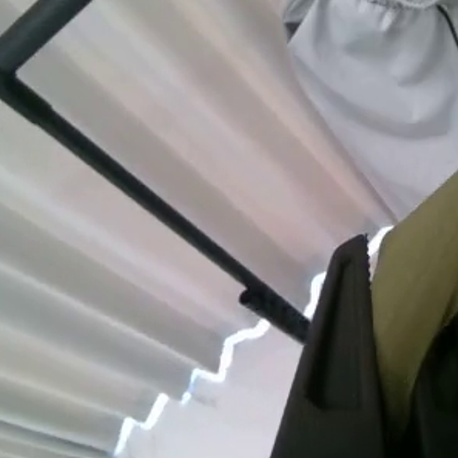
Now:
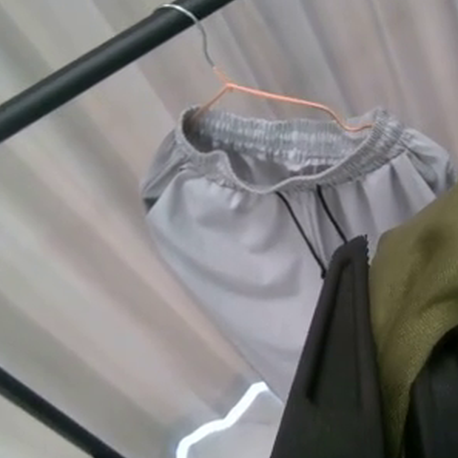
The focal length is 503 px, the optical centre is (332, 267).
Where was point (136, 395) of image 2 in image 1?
[275, 233]
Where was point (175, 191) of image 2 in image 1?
[319, 12]
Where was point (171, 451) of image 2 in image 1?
[306, 284]
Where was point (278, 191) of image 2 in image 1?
[439, 5]
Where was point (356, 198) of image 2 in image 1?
out of view
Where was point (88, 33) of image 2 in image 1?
out of view
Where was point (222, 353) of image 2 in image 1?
[356, 197]
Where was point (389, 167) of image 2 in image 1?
out of view
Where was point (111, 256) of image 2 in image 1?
[249, 94]
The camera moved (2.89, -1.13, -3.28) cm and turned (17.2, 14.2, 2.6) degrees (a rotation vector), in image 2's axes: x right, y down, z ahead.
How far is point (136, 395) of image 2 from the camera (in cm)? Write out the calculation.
In image 1: (275, 233)
Lens distortion: small
With the camera's turn undone = (275, 233) rotated by (-17.2, -14.2, -2.6) degrees = (140, 396)
Disparity in x = 140 - 136 = 4 px, too small to triangulate
Estimated depth: about 143.5 cm
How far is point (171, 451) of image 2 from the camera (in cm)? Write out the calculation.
In image 1: (306, 284)
Lens distortion: small
With the camera's turn undone = (306, 284) rotated by (-17.2, -14.2, -2.6) degrees = (175, 451)
Disparity in x = 175 - 171 = 4 px, too small to triangulate
Estimated depth: about 156.0 cm
